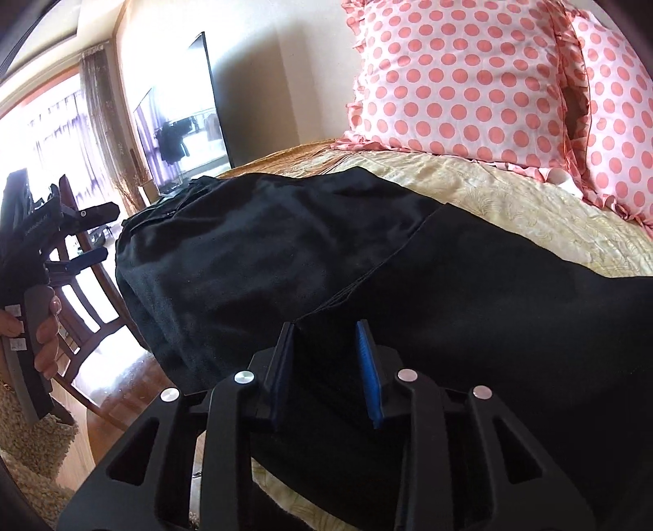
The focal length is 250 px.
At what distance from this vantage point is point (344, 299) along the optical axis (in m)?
0.131

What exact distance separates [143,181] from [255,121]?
2260 mm

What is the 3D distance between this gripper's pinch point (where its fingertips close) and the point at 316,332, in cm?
1.3

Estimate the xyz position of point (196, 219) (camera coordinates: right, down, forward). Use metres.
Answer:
(-0.150, -0.053, 0.260)

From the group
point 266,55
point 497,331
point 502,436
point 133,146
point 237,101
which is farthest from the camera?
point 133,146

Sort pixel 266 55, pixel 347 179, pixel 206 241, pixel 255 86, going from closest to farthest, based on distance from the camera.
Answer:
1. pixel 206 241
2. pixel 347 179
3. pixel 266 55
4. pixel 255 86

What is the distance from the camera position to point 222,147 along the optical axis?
0.788m

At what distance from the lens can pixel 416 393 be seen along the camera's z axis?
0.210 feet

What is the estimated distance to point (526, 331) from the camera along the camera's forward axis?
98mm

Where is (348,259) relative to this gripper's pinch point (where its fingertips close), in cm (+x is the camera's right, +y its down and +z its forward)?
(1.4, -4.1, 4.9)

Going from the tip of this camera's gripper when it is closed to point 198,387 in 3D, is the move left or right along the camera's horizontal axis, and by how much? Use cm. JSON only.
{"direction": "left", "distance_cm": 6.8}

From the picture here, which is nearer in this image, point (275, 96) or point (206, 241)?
point (206, 241)

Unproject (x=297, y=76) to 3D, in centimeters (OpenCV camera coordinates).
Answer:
(-8.8, -58.0, 61.2)

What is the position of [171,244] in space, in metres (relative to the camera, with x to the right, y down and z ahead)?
(-0.161, -0.022, 0.226)

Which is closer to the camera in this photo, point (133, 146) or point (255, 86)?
point (255, 86)

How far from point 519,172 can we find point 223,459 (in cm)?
46.5

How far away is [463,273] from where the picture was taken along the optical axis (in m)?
0.136

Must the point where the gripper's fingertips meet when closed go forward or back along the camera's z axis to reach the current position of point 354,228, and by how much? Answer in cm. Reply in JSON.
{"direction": "forward", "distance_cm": 7.6}

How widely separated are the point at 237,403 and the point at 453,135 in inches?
18.22

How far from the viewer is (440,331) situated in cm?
11.4

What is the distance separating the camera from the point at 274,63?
615 millimetres

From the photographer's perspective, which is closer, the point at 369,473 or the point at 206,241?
the point at 369,473

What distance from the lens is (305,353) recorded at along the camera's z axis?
115 mm

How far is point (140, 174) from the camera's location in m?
2.211

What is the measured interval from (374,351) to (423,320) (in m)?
0.046

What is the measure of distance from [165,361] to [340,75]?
0.719 m

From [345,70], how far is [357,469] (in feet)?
2.444
